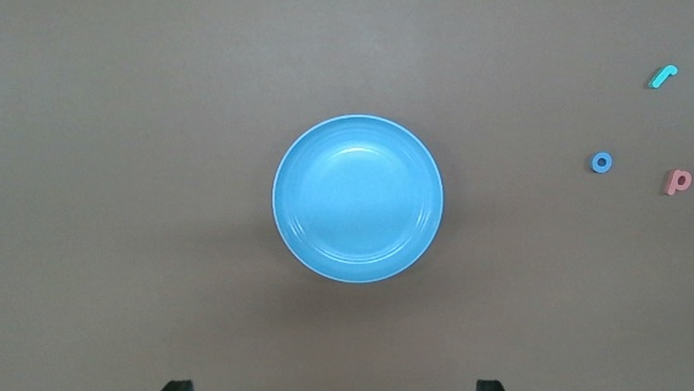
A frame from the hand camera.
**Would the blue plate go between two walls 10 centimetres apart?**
no

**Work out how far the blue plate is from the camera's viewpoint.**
56.8 centimetres

